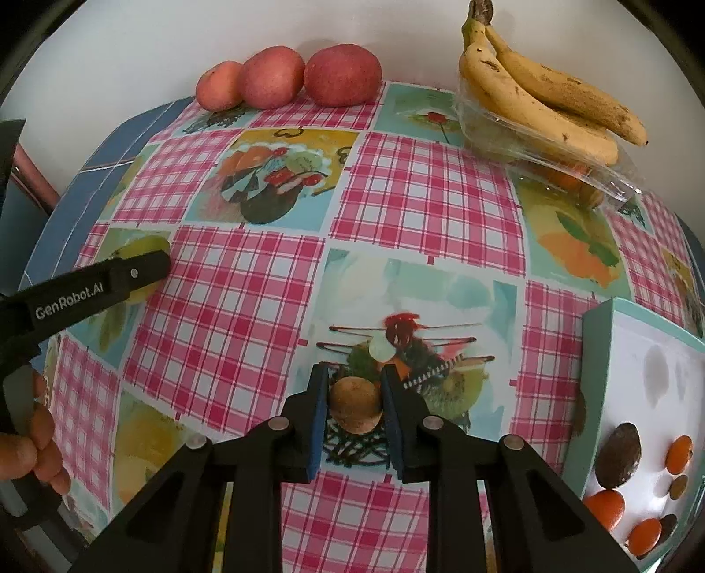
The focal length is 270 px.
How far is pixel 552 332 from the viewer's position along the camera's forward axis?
129mm

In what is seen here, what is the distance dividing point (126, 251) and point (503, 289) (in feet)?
0.765

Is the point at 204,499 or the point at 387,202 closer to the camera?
the point at 204,499

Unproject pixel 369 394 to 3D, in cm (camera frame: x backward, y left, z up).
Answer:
(-10.5, -0.7, -3.7)

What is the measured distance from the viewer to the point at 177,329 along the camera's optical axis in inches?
5.76

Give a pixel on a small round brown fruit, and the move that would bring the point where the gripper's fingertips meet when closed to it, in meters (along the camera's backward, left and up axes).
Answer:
(356, 406), offset (0.027, -0.001, -0.005)

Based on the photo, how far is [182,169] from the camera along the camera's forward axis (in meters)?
0.198

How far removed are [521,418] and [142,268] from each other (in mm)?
230

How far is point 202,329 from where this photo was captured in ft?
0.477

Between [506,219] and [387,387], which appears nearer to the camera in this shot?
[387,387]

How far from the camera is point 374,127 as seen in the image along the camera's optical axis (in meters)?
0.203

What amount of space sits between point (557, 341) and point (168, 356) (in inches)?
9.45

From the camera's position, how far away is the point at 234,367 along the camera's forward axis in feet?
0.449

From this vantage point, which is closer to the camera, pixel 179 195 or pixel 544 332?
pixel 544 332

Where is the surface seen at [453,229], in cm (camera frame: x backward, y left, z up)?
(-15.4, -6.3, 4.5)

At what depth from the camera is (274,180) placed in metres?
0.179

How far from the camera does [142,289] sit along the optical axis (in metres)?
0.126

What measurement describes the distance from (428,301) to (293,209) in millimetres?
103
